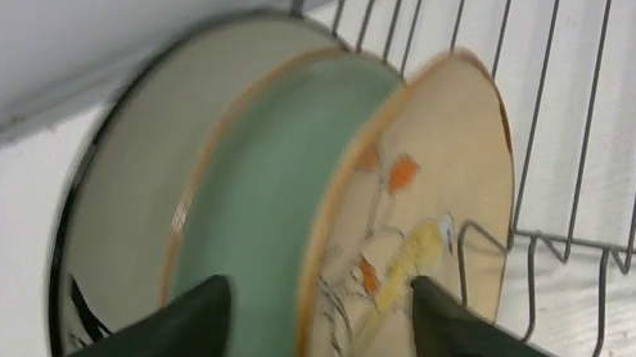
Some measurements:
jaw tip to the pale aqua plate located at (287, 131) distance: 6 cm.
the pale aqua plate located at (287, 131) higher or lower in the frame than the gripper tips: Higher.
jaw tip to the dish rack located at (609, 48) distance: 28 cm.
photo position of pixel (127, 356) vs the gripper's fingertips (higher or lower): Lower.
